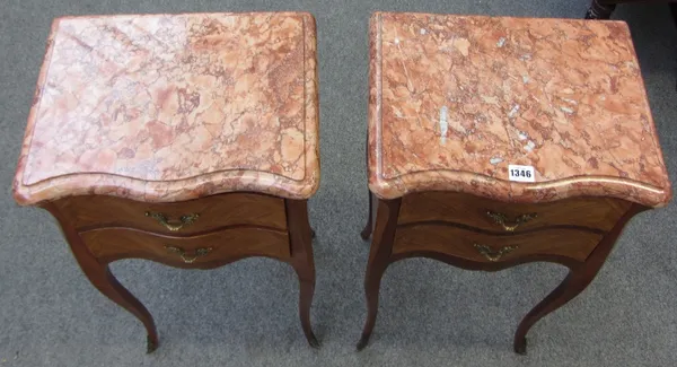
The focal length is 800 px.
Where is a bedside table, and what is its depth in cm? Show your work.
Pixel: (176, 145)
Opposite edges: (24, 141), (315, 148)
Size in pixels = sqrt((315 - 24)^2 + (148 - 141)^2) = 291 px
Physical size ≈ 42.9 cm
Depth = focal length * physical size / size in pixels = 800 * 42.9 / 291 = 117.9 cm
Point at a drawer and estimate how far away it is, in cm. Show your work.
Pixel: (175, 213)
Opposite edges: (62, 213), (283, 213)
Size in pixels = 283 - 62 = 221 px
Physical size ≈ 32.3 cm
Depth = focal length * physical size / size in pixels = 800 * 32.3 / 221 = 116.9 cm
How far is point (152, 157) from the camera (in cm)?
111.8
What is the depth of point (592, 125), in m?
1.15
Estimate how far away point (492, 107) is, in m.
1.16
